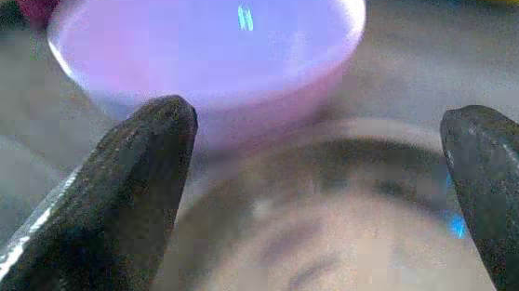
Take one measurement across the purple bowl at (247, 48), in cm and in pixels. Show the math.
Physical span ~ 12.1 cm
Edge pixels: (57, 59), (357, 42)
Span in the image = sqrt((357 - 57)**2 + (59 - 42)**2) = 300 px
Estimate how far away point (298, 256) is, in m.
0.14
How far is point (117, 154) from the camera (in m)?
0.07
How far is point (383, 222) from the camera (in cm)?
14.6
